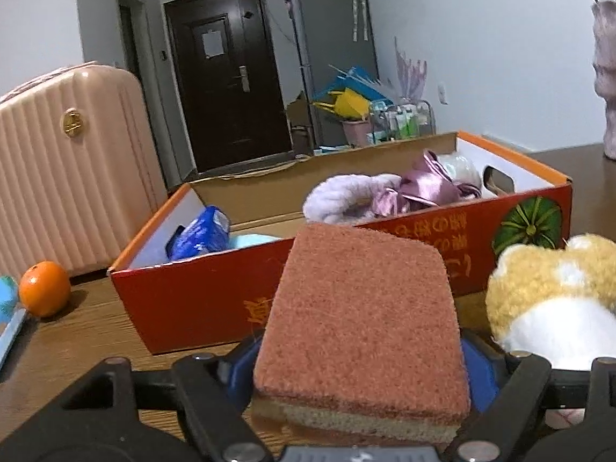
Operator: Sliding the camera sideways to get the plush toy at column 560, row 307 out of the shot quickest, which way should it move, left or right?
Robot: left
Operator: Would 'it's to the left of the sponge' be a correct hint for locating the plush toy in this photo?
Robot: no
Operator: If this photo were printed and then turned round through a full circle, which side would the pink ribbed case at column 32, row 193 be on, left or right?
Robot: left
